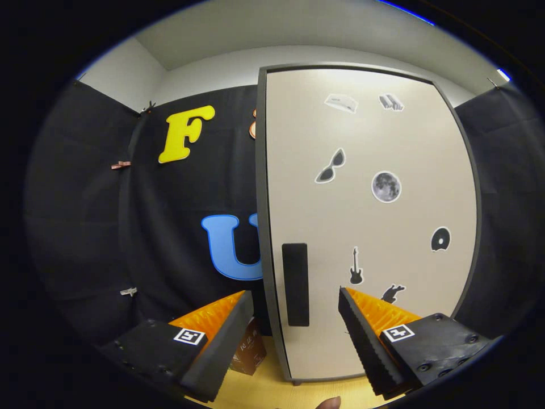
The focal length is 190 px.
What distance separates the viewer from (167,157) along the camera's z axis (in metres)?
0.824

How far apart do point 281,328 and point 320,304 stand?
0.086m

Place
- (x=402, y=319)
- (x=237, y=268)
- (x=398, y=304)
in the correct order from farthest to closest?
(x=237, y=268), (x=398, y=304), (x=402, y=319)

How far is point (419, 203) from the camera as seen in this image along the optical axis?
0.215 m

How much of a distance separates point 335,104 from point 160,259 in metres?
0.994

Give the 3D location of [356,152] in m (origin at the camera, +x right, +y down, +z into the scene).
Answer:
(0.119, -0.088, 0.241)

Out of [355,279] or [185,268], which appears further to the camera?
[185,268]

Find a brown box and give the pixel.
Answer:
[248, 352]

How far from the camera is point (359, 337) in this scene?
74mm

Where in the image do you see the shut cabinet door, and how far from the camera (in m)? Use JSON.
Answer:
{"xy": [370, 227], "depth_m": 0.231}

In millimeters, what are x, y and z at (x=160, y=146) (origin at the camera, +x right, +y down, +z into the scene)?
(-628, -368, 848)

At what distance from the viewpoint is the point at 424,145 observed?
0.215 m

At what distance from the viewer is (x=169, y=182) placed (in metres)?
0.808

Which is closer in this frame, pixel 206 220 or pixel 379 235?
pixel 379 235

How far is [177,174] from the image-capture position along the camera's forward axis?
801 mm

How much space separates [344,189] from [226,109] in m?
0.827

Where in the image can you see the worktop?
(268, 392)

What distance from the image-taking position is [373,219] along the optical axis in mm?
230

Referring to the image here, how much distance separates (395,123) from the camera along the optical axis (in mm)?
228

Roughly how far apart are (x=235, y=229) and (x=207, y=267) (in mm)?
235
